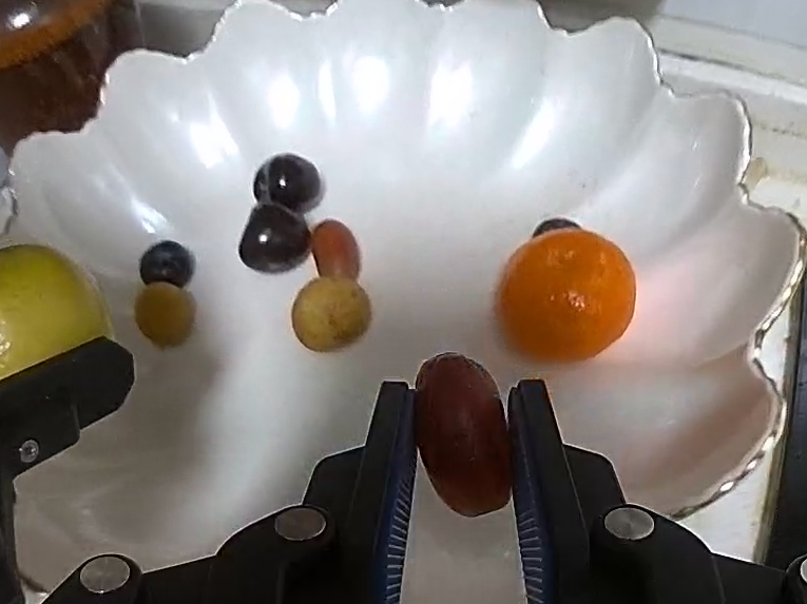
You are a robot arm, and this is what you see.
gripper aperture needed for the orange mandarin in metres? A rough figure will do. 0.05
Which of the two, the green apple or the green-lidded jar, is further from the camera? green-lidded jar
checking depth order, the dark red oval fruit or the white scalloped bowl nearer the camera? dark red oval fruit
